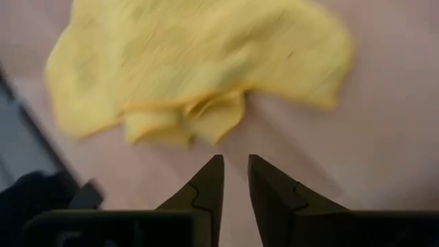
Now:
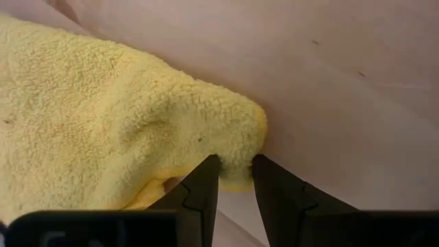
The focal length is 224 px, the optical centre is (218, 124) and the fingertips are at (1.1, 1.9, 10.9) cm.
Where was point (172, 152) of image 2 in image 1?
[263, 65]
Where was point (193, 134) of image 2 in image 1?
[284, 51]
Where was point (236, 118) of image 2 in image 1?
[324, 39]
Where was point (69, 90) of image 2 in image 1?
out of view
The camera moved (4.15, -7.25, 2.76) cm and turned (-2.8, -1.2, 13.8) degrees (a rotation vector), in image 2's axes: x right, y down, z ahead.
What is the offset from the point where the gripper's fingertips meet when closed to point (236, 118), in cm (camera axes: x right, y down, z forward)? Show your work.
In image 1: (324, 39)
Lens distortion: small
Without the rotation = (324, 39) rotated by (2.8, 1.2, -13.8) degrees = (307, 1)
Shift in y = 1 - 118 = -117 px
Pixels from centre = 1 - 124 = -123 px
Depth = (focal length · move down - pixels from centre · move ahead) / shift = (224 · (-7.25) - (-123) · 2.76) / (-117) = (-1624 - (-339.48)) / (-117) = -1284.52 / (-117) = 11.0 cm
Right of the camera = (x - centre x) · depth / focal length = (236 - 218) · 11.0 / 224 = 0.9 cm
Down from the camera = (y - centre y) · depth / focal length = (118 - 124) · 11.0 / 224 = -0.3 cm
From the fingertips = (right, down, depth) - fingertips = (0.9, -0.3, 11.0) - (1.1, 1.9, 10.9) = (-0.2, -2.2, 0.1) cm
Would closing now pinch that exact spot? no
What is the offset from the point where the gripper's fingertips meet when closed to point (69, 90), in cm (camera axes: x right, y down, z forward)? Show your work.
In image 1: out of view, so can't triangulate
Depth ≈ 12.5 cm
Right of the camera = (x - centre x) · depth / focal length = (69 - 218) · 12.5 / 224 = -8.3 cm
Down from the camera = (y - centre y) · depth / focal length = (90 - 124) · 12.5 / 224 = -1.9 cm
From the fingertips = (right, down, depth) - fingertips = (-8.3, -1.9, 12.5) - (1.1, 1.9, 10.9) = (-9.4, -3.8, 1.6) cm
Would closing now pinch that exact spot? no
